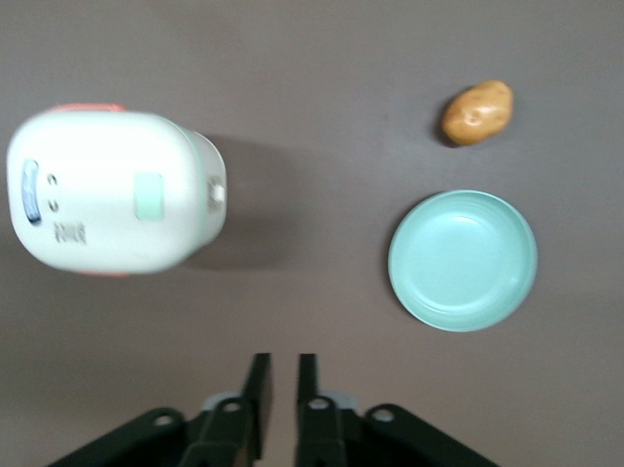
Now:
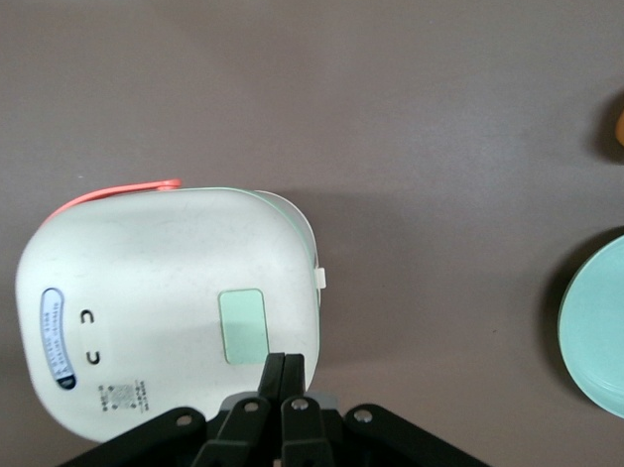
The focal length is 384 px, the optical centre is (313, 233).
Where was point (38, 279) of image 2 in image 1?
[22, 152]
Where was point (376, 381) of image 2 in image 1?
[263, 283]
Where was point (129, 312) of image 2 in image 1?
[79, 180]
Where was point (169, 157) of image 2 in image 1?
[127, 98]
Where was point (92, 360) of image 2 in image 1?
[53, 209]
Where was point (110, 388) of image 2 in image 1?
[63, 227]
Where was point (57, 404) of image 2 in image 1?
[28, 236]
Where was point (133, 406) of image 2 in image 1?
[76, 240]
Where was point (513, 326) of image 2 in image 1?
[364, 254]
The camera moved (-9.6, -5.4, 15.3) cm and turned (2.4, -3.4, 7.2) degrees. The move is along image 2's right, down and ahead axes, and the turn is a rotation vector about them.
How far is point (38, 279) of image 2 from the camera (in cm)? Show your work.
Same point in image 1: (22, 152)
Lens distortion: small
Without the rotation = (22, 152) rotated by (-2.4, 3.4, -7.2) degrees = (51, 205)
Disparity in y = 205 - 279 = -74 px
Pixels from centre = 205 - 233 = -28 px
Depth = (focal length · move down - pixels from centre · move ahead) / disparity = (384 · (-5.4) - (-28) · 15.3) / (-74) = (-2073.6 - (-428.4)) / (-74) = -1645.2 / (-74) = 22.2 cm
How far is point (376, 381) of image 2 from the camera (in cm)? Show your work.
Same point in image 1: (263, 283)
Lens distortion: small
Without the rotation = (263, 283) rotated by (-2.4, 3.4, -7.2) degrees = (293, 304)
Disparity in x = 293 - 376 = -83 px
Pixels from centre = 293 - 313 = -20 px
Depth = (focal length · move right - pixels from centre · move ahead) / disparity = (384 · (-9.6) - (-20) · 15.3) / (-83) = (-3686.4 - (-306)) / (-83) = -3380.4 / (-83) = 40.7 cm
